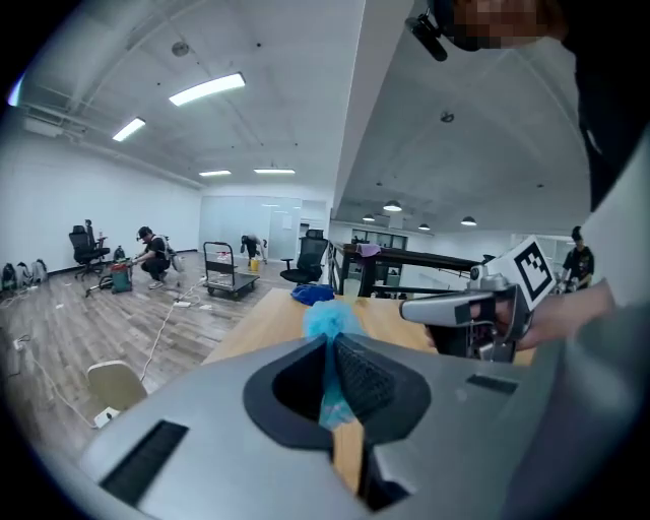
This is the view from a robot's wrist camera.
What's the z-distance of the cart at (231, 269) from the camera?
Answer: 1.94 m.
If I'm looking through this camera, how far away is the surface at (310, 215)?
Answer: 5.38 m.
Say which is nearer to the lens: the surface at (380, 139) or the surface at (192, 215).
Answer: The surface at (380, 139).
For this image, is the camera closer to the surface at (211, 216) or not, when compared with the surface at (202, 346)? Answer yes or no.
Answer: No.
